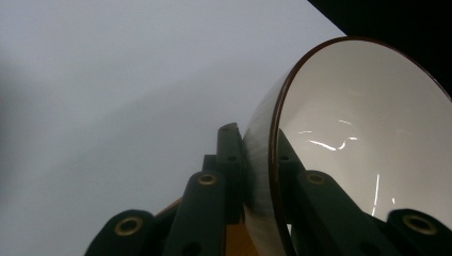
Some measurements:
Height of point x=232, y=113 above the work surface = 0.0 centimetres
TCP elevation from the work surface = 6.7 centimetres
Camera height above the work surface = 15.8 centimetres
